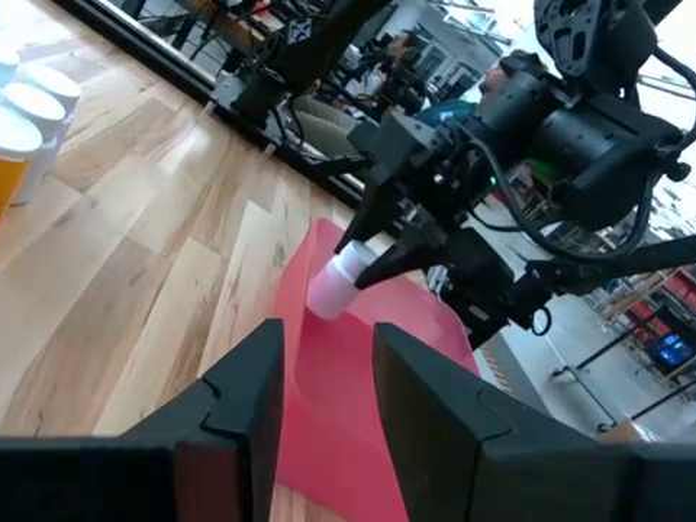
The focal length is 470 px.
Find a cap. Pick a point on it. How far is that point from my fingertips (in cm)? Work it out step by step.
Where the fingertips would meet: pixel (335, 347), depth ≈ 11.0 cm
Cap: pixel (25, 99), depth ≈ 29.1 cm
Ahead = object depth - fingertip depth = 29.1 - 11.0 = 18.1 cm
Right of the fingertips ≈ -17.7 cm
Down from the fingertips ≈ -12.3 cm
Total distance = √(ahead² + right² + down²) = √(18.1² + (-17.7)² + (-12.3)²) = 28.1 cm
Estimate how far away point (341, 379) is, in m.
0.409
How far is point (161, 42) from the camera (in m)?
0.757
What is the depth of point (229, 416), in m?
0.064
